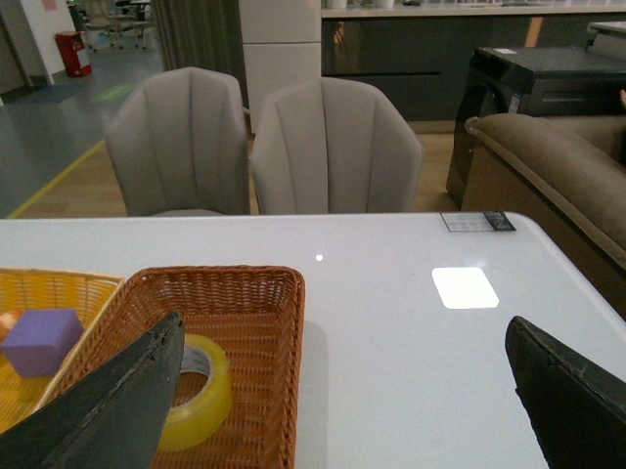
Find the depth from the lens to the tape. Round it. 15 inches
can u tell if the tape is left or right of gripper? left
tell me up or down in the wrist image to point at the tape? down
